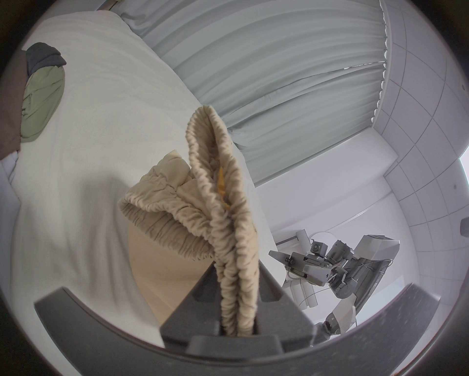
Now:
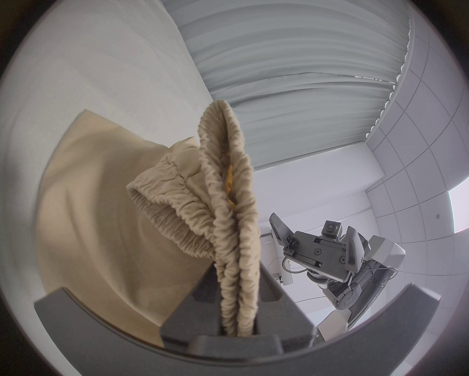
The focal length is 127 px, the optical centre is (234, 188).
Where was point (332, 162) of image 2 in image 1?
[343, 155]
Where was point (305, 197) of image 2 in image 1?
[324, 196]
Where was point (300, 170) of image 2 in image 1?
[314, 170]
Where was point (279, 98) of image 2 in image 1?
[278, 110]
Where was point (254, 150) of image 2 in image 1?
[266, 161]
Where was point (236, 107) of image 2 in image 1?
[241, 127]
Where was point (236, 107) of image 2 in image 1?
[242, 127]
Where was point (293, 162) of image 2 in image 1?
[305, 163]
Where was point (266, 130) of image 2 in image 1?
[273, 141]
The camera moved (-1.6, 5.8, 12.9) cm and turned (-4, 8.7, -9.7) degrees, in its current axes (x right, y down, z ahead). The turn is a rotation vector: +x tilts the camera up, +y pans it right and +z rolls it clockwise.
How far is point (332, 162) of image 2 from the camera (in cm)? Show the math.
In image 1: (343, 155)
Lens distortion: too large to triangulate
Estimated depth ≈ 182.6 cm
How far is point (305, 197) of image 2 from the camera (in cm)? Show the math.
In image 1: (324, 196)
Lens distortion: too large to triangulate
Estimated depth ≈ 190.9 cm
